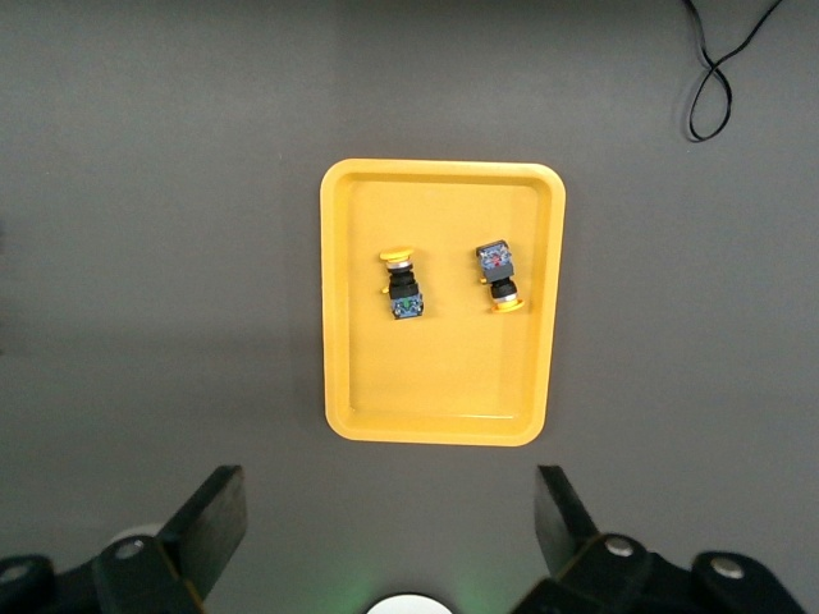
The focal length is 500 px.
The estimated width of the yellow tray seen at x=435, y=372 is 26.7 cm.
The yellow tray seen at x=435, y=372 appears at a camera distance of 61.8 cm.
